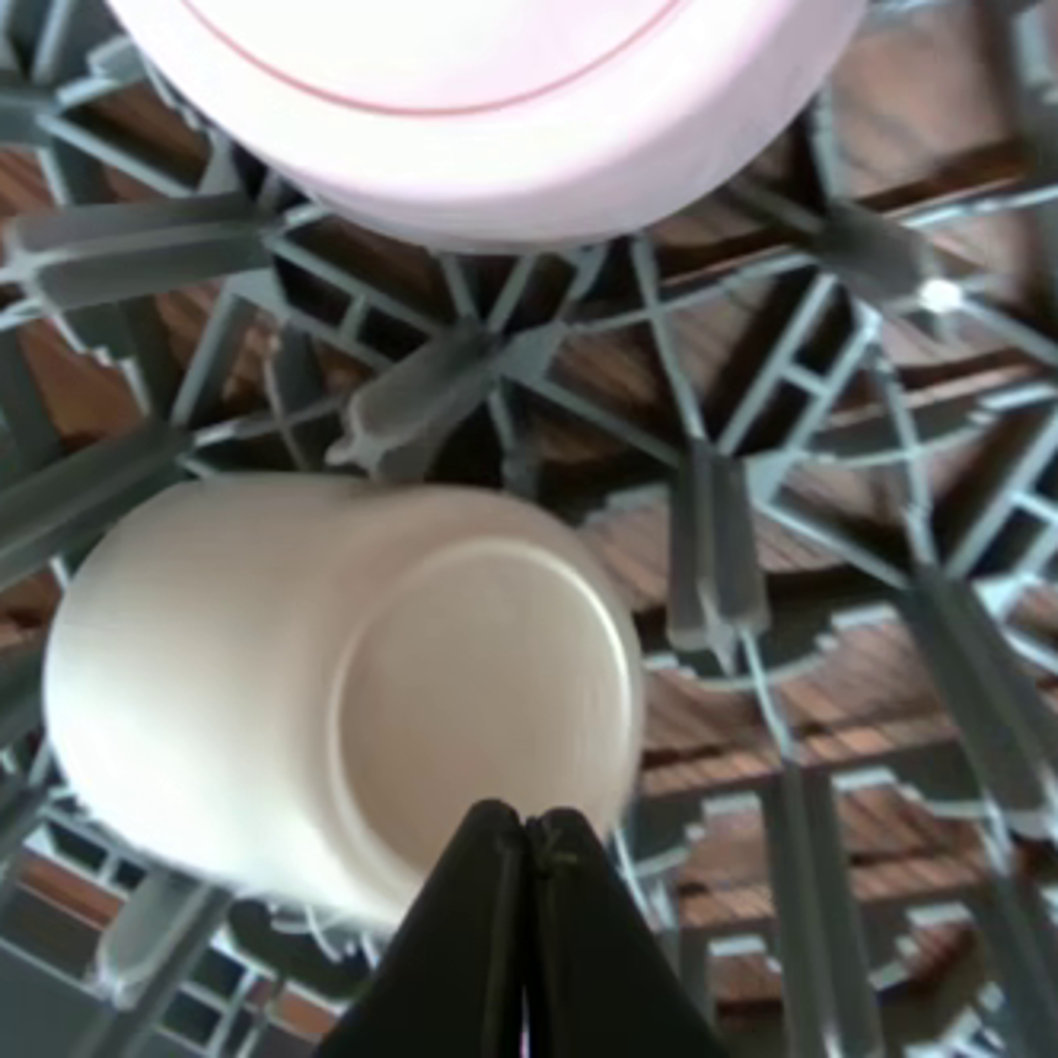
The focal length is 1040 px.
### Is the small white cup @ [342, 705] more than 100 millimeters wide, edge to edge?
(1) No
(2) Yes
(1)

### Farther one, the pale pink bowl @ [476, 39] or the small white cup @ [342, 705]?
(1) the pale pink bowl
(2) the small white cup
(2)

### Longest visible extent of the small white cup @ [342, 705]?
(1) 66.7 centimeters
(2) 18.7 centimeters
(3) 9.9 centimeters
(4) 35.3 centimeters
(3)

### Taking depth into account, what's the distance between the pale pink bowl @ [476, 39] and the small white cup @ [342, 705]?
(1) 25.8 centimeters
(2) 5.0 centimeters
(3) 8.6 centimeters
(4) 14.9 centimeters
(3)

